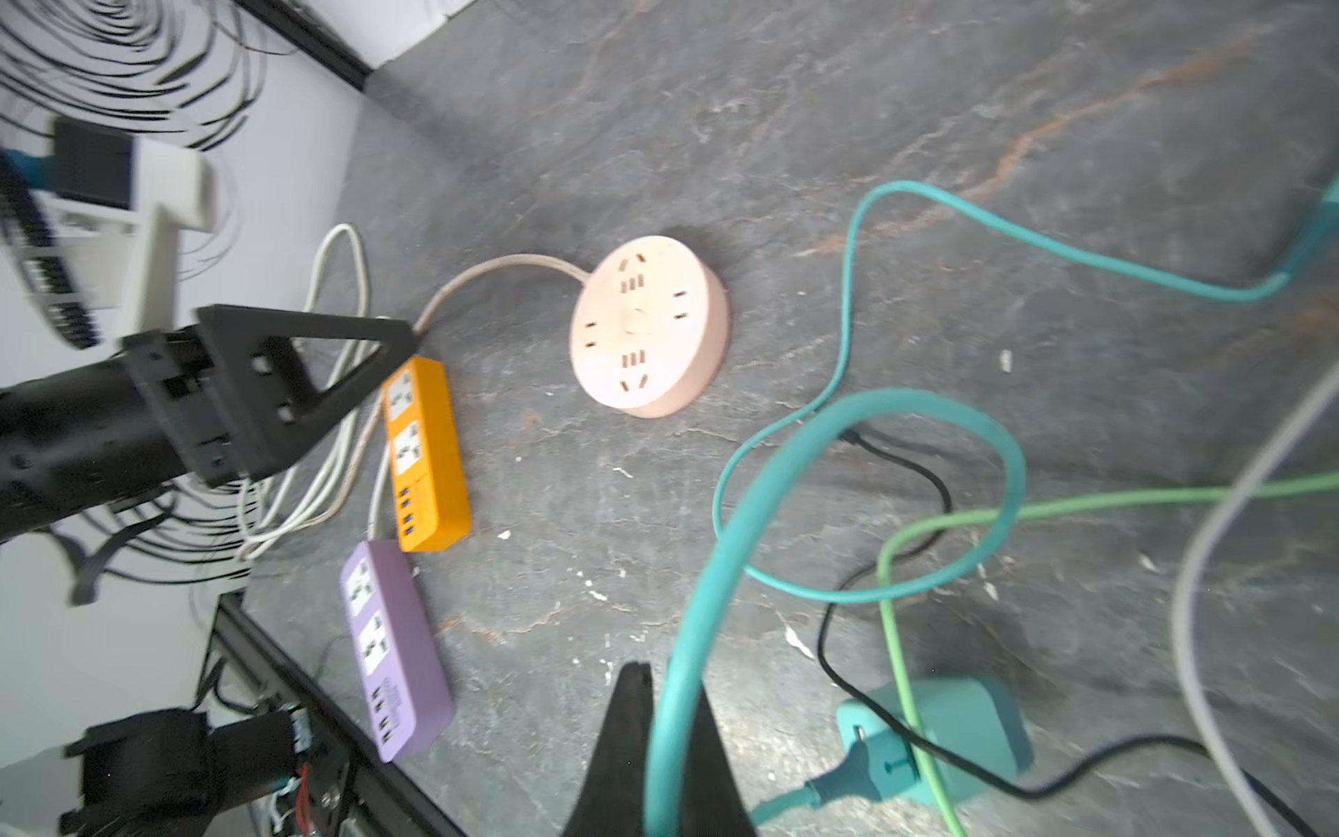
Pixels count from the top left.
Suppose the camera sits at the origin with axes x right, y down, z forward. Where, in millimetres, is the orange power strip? -202, -15, 396
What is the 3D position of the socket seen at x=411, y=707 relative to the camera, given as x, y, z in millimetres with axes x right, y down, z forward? -171, 193, 330
